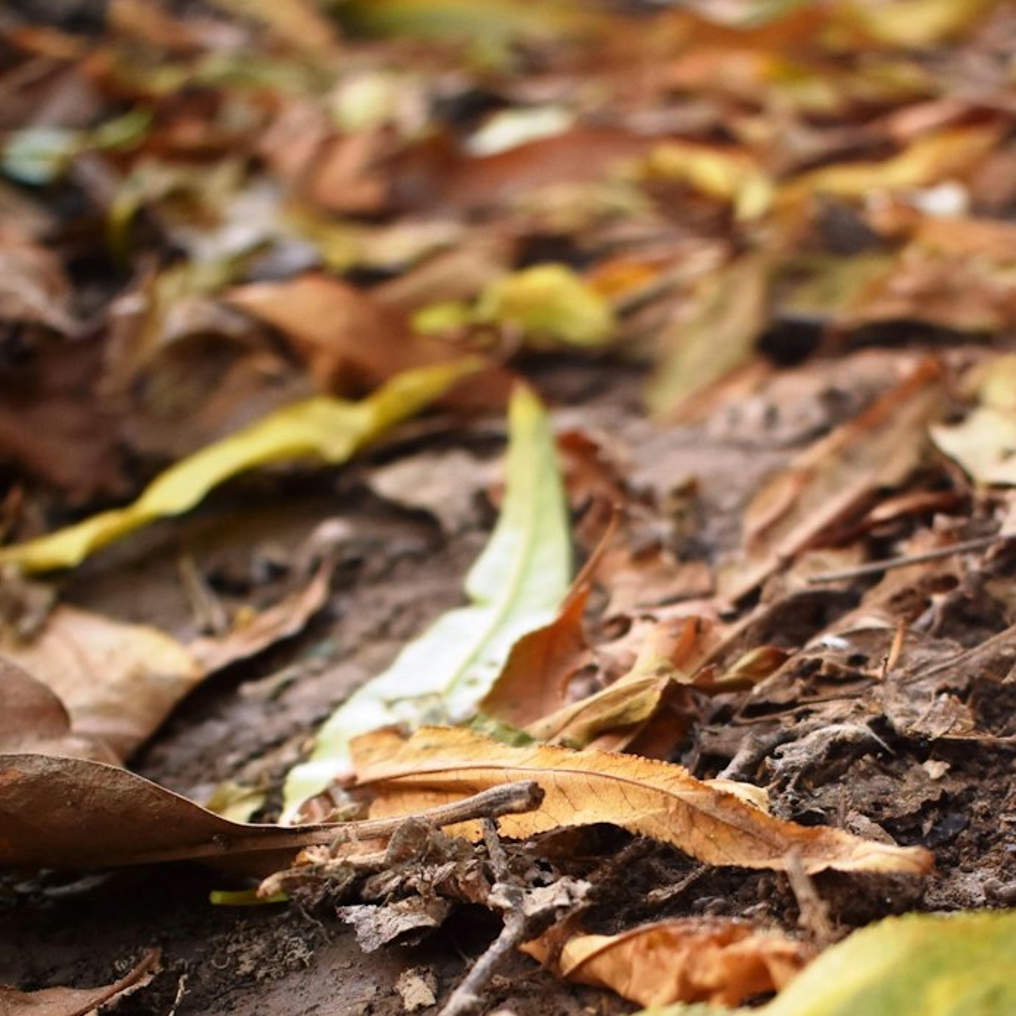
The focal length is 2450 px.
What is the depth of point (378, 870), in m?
0.263
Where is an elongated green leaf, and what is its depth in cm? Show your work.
Position in the image: (472, 628)
Edge pixels: (292, 813), (559, 466)
Apparent size = √((559 − 292)² + (813 − 466)²) = 438 px
Real size ≈ 5.6 cm
Depth = focal length × real size / apparent size = 2450 × 5.6 / 438 = 31.3 cm
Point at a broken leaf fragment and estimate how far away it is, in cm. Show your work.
Position in the image: (612, 800)
Edge pixels: (353, 747), (928, 861)
Apparent size = √((928 − 353)² + (861 − 747)²) = 586 px
Real size ≈ 6.1 cm
Depth = focal length × real size / apparent size = 2450 × 6.1 / 586 = 25.5 cm
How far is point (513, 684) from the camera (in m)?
0.297
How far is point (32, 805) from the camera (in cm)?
25.9
